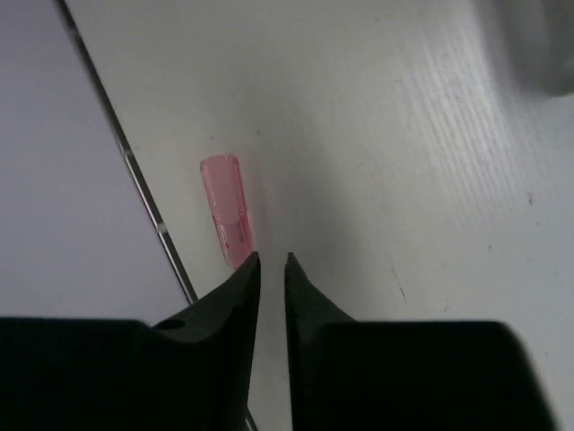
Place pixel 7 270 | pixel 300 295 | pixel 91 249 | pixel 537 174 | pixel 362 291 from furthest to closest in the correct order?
pixel 7 270 > pixel 91 249 > pixel 362 291 > pixel 537 174 > pixel 300 295

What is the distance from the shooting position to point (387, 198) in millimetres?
232

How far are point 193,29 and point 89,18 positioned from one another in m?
0.085

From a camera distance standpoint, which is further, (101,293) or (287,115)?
(101,293)

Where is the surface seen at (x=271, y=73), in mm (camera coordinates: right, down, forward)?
(-11, -98, 232)

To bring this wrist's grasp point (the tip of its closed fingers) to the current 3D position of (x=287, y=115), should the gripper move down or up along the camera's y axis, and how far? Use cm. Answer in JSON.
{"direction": "up", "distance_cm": 8.7}

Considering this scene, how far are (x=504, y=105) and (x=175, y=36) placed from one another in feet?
0.712

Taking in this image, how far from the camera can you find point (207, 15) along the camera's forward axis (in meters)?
0.233

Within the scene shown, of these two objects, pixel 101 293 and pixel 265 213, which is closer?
pixel 265 213

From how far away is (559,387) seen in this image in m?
0.232

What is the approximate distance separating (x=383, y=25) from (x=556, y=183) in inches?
5.48

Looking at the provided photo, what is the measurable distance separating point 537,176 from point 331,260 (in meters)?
0.137

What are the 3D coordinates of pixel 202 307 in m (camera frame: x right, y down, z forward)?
(-0.022, 0.022, 0.089)

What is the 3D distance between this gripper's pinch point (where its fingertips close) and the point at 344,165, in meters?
0.109

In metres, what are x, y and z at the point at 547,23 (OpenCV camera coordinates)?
(0.141, -0.107, 0.189)

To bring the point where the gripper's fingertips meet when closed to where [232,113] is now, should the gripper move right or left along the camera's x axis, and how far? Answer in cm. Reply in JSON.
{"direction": "left", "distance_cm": 3.2}

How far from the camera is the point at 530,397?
0.030 meters

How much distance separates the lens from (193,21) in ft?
0.775

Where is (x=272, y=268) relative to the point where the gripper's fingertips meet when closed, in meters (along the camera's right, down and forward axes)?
(-0.005, 0.020, 0.116)

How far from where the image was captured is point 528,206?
0.212 m

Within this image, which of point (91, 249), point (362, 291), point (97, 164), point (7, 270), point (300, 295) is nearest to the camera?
point (300, 295)

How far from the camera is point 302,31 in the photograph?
8.69 inches

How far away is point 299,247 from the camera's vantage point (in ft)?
0.839

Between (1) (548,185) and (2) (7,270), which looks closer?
(1) (548,185)

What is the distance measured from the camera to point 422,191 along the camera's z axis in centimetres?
22.5

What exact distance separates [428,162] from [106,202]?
0.248 m

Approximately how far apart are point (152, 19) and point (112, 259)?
0.192 m
